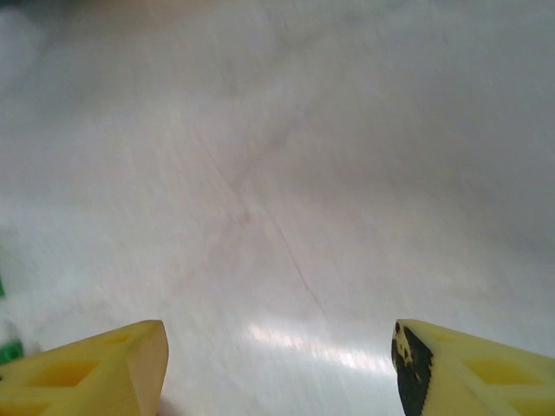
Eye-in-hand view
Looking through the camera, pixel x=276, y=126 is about 6.2 in away.
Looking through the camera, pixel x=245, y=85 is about 6.4 in away.
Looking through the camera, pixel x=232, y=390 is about 7.2 in away.
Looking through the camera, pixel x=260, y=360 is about 6.8 in away.
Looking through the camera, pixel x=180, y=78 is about 7.1 in away.
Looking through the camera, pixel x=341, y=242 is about 5.8 in away.
